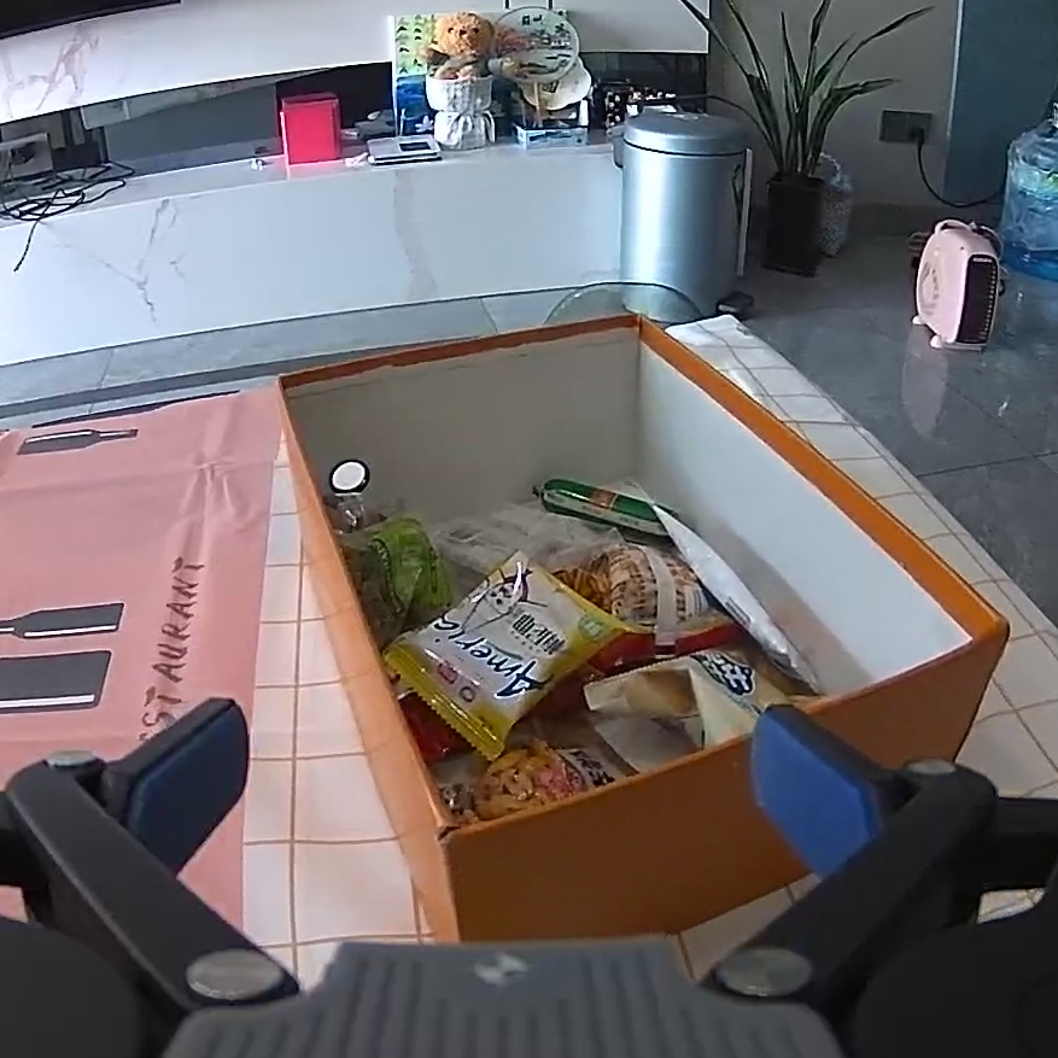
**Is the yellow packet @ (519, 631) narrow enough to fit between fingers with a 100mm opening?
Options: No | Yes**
Yes

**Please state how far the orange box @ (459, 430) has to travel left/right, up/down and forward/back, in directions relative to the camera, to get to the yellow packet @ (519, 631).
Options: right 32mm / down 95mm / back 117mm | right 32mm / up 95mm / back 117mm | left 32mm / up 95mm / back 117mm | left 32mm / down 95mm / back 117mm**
right 32mm / down 95mm / back 117mm

